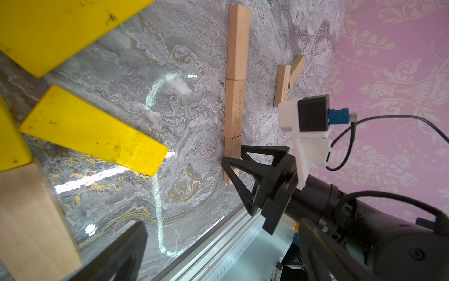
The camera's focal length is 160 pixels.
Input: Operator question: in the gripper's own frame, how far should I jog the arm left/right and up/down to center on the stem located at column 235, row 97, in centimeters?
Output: The in-plane displacement from the gripper axis to the stem located at column 235, row 97 amounts to 1.7 centimeters to the right and 3.8 centimeters up.
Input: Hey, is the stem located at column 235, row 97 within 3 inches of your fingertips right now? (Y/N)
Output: N.
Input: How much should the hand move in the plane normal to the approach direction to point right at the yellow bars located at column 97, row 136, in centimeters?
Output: It's 8.9 centimeters to the left and 3.9 centimeters up.
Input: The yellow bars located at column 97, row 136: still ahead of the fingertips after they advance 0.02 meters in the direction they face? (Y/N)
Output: Y.
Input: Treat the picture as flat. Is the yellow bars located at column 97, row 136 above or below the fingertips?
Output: In the picture, the yellow bars located at column 97, row 136 is above the fingertips.
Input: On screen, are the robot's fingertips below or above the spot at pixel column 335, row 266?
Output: In the picture, the robot's fingertips are above the spot at pixel column 335, row 266.
